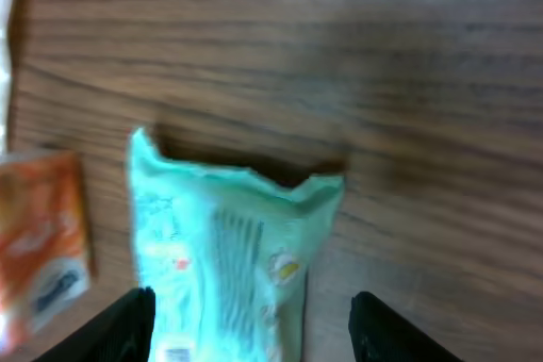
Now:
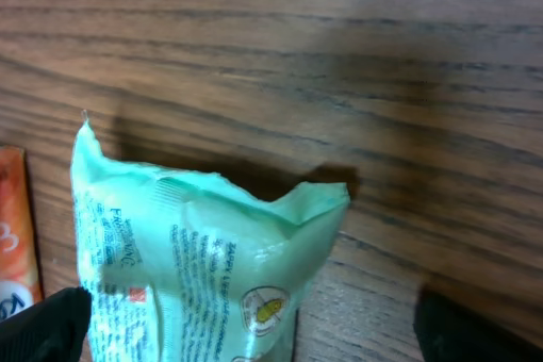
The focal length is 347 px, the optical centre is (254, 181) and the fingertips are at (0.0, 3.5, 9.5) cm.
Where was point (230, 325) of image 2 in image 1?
[258, 283]
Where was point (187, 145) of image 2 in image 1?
[216, 145]
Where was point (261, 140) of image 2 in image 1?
[275, 140]
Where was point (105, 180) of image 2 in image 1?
[159, 176]
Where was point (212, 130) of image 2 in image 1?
[235, 133]
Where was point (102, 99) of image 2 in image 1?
[142, 109]
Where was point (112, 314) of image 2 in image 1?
[161, 280]
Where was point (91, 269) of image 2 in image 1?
[143, 247]
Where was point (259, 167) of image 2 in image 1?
[274, 161]
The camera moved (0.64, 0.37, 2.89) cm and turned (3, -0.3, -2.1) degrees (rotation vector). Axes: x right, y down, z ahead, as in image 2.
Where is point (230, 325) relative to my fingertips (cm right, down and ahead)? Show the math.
Same point in image 1: (258, 283)
Lens distortion: small
Corrected for the turn = (258, 283) rotated by (-3, 0.3, 2.1) degrees = (256, 303)
Disparity in x = 256 - 230 = 26 px
Pixels from centre = 256 - 254 = 2 px
Depth = (focal length * move right - pixels from centre * move ahead) / disparity = (347 * 0.64 - 2 * 2.89) / 26 = (222.08 - 5.78) / 26 = 216.3 / 26 = 8.3 cm
Right of the camera = (x - centre x) * depth / focal length = (230 - 254) * 8.3 / 347 = -0.6 cm
Down from the camera = (y - centre y) * depth / focal length = (325 - 181) * 8.3 / 347 = 3.4 cm
Offset = (right, down, depth) - fingertips = (-0.6, 3.4, 8.3) - (0.0, 3.5, 9.5) = (-0.6, -0.1, -1.2) cm
Would closing now pinch that exact spot? yes
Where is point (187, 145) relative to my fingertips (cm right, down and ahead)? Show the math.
Same point in image 1: (216, 145)
Lens distortion: small
Corrected for the turn = (216, 145) rotated by (-3, 0.3, 2.1) degrees = (219, 162)
Disparity in x = 219 - 187 = 32 px
Pixels from centre = 219 - 254 = -35 px
Depth = (focal length * move right - pixels from centre * move ahead) / disparity = (347 * 0.64 - (-35) * 2.89) / 32 = (222.08 - (-101.15)) / 32 = 323.23 / 32 = 10.1 cm
Right of the camera = (x - centre x) * depth / focal length = (187 - 254) * 10.1 / 347 = -2.0 cm
Down from the camera = (y - centre y) * depth / focal length = (145 - 181) * 10.1 / 347 = -1.0 cm
Offset = (right, down, depth) - fingertips = (-2.0, -1.0, 10.1) - (0.0, 3.5, 9.5) = (-2.0, -4.5, 0.6) cm
Would closing now pinch that exact spot? no
